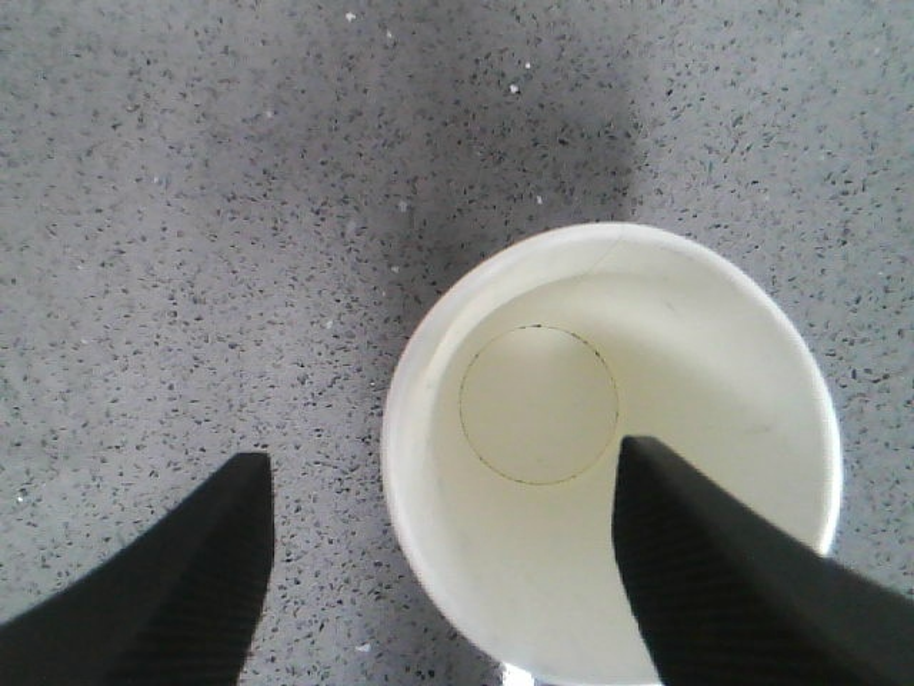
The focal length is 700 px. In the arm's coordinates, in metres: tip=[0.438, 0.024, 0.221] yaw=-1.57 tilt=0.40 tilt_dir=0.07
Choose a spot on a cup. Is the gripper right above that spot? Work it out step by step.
Cup: at (594, 335)
Going straight down, the gripper lands at: (447, 426)
Gap right in the image ~ 0.048 m
Gap up in the image ~ 0.025 m
Image right, in the arm's axes = (cos(yaw), sin(yaw)) = (cos(-1.57), sin(-1.57)) = (0.001, -1.000)
Image up, in the arm's axes = (-sin(yaw), cos(yaw)) = (1.000, 0.001)
Move = gap right * image right + gap up * image up = 0.048 * (0.001, -1.000) + 0.025 * (1.000, 0.001) = (0.025, -0.048) m
New position = tip + move = (0.438, 0.024) + (0.025, -0.048) = (0.463, -0.024) m
Length of the move = sqrt(0.025**2 + (-0.048)**2) = 0.054 m
Lined up (within 0.02 m)? 0.054 >= 0.02, so no
